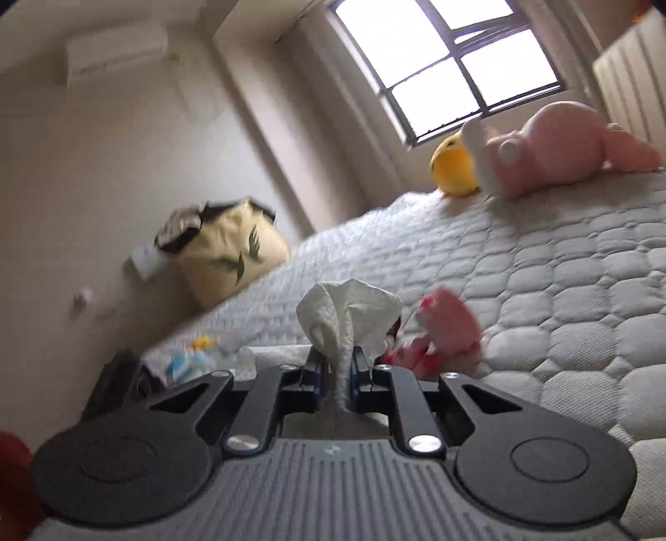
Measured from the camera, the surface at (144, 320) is 1.42 meters away.
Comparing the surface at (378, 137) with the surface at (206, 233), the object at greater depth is the surface at (378, 137).
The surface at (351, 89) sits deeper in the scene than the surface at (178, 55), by 0.59 meters.
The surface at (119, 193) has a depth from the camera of 1.39 meters.
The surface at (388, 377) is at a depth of 0.09 meters.
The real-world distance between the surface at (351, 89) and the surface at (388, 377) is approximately 2.69 meters.
